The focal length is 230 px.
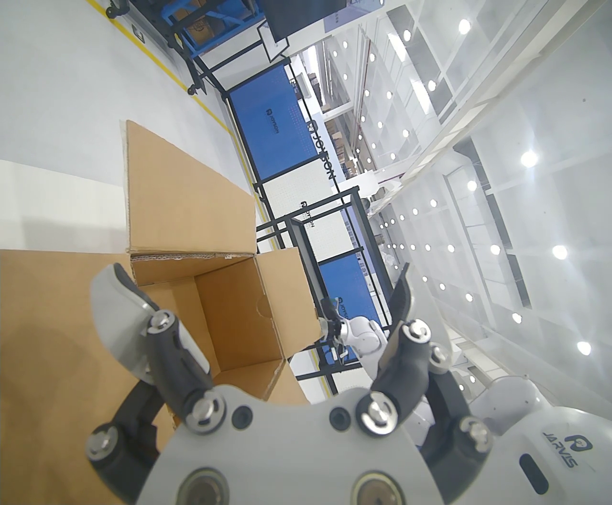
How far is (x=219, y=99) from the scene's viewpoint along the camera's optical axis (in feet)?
9.964

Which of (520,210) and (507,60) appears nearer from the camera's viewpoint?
(507,60)

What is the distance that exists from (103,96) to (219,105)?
2.087 meters

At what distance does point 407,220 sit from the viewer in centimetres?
590.2

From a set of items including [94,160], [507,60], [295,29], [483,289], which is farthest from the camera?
[483,289]

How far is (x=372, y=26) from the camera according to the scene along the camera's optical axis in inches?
147.95

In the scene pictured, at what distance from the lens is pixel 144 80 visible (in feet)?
5.207

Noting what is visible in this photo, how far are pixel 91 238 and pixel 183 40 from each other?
303.6cm

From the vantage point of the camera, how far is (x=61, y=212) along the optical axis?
0.951ft

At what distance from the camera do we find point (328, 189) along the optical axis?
120.58 inches

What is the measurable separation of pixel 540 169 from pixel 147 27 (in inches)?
208.33

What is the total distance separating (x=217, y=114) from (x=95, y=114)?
79.32 inches

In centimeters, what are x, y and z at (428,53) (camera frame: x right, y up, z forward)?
(229.3, 342.5, 360.1)

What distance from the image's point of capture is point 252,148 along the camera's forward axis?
3239mm

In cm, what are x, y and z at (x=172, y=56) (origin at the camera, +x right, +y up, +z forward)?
(-120.0, 200.5, 215.7)

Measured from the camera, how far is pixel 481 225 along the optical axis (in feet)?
13.853

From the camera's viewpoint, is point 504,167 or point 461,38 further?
point 504,167

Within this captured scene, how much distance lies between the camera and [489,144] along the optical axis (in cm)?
378.8

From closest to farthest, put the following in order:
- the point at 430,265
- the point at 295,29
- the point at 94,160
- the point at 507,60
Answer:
the point at 94,160 < the point at 295,29 < the point at 507,60 < the point at 430,265

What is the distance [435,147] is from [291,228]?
4365 millimetres

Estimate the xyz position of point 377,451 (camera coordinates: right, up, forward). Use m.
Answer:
(0.020, -0.045, 0.050)

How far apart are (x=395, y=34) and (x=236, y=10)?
3186mm

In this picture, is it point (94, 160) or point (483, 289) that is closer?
point (94, 160)
